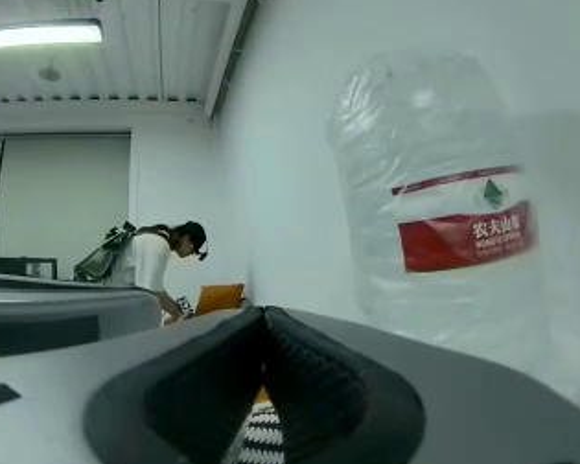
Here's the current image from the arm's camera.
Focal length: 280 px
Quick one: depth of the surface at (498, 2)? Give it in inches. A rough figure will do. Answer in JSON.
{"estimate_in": 13}

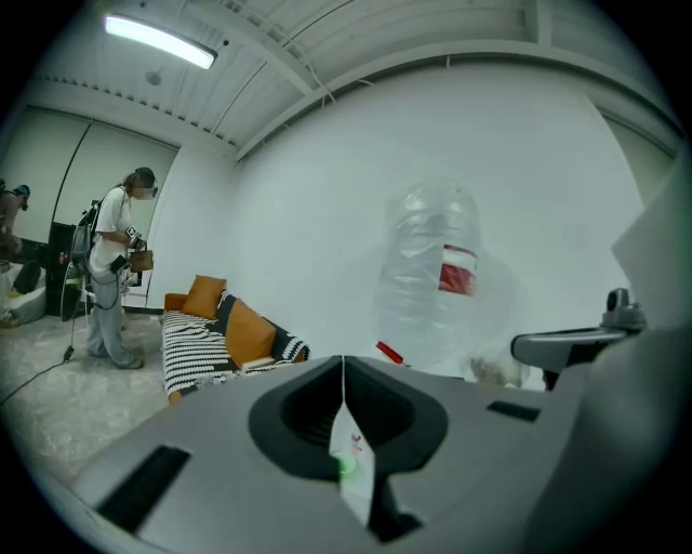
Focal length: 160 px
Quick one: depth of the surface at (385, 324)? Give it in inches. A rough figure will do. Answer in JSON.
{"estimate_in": 15}

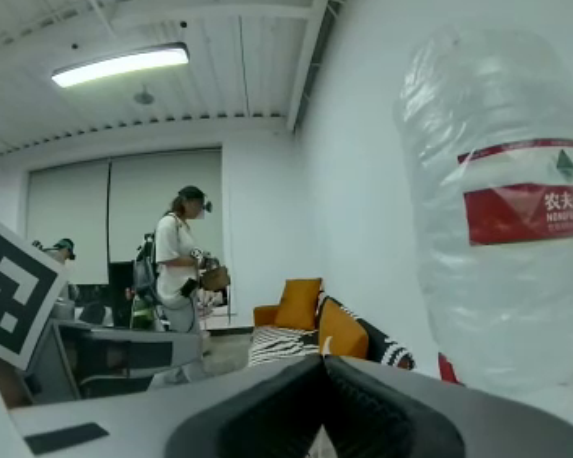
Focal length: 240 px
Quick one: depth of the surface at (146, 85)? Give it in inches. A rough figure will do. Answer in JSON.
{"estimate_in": 92}

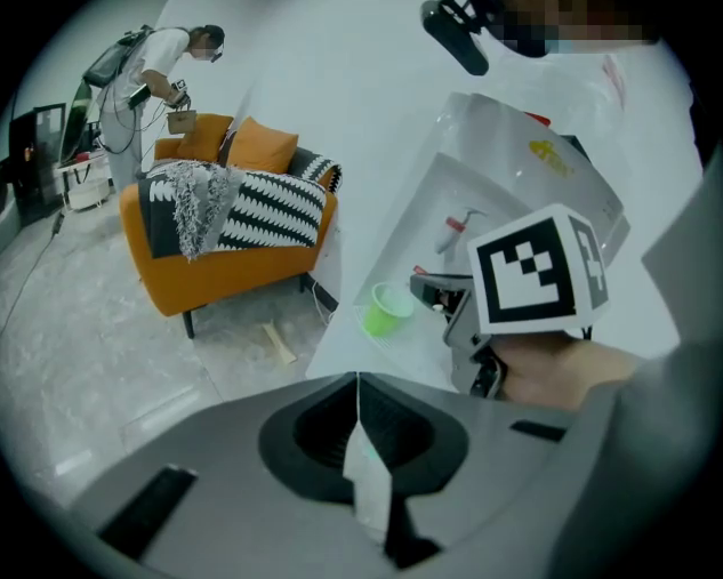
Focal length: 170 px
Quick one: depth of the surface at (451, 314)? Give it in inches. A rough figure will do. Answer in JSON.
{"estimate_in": 6}

